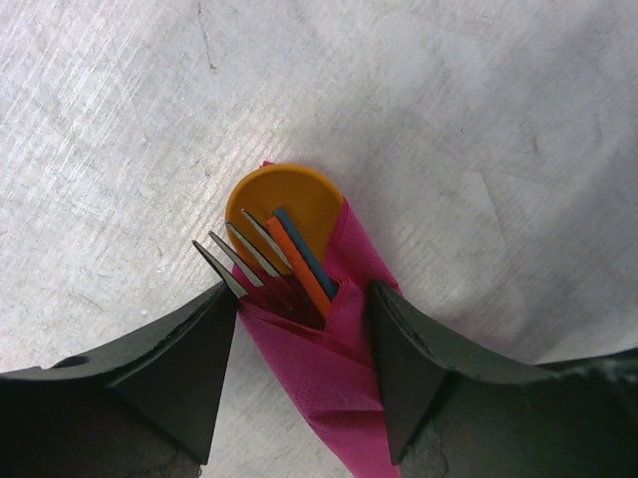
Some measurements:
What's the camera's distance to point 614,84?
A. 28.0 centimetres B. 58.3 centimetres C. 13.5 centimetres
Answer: C
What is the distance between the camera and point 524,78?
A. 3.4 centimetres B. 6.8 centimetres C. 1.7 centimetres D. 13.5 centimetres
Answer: D
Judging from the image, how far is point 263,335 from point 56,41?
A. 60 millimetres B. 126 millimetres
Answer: B
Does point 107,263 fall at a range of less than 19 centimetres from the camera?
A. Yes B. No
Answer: A
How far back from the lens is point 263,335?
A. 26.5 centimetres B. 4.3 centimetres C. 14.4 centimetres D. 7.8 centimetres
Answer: C
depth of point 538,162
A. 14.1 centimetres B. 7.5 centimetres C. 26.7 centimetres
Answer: A
